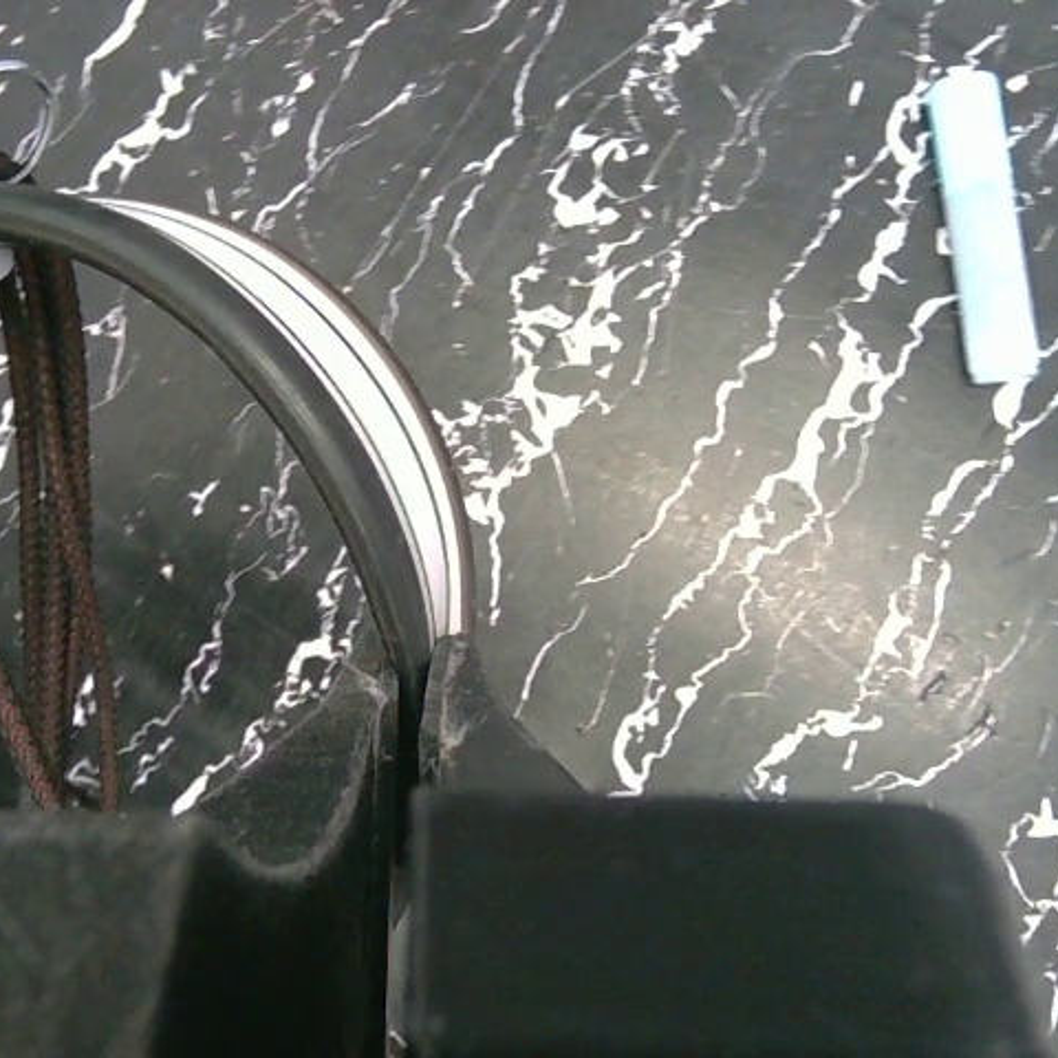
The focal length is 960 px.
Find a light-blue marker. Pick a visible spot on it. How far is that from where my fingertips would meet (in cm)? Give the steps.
Where the fingertips would meet: pixel (420, 652), depth ≈ 14.9 cm
Light-blue marker: pixel (966, 98), depth ≈ 35.5 cm
Forward = object depth - fingertip depth = 35.5 - 14.9 = 20.6 cm
Right of the fingertips ≈ 19.4 cm
Down from the fingertips ≈ -18.3 cm
Straight-line distance = √(forward² + right² + down²) = √(20.6² + 19.4² + (-18.3)²) = 33.7 cm
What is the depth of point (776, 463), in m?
0.37
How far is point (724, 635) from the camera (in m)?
0.37
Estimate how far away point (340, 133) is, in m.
0.41
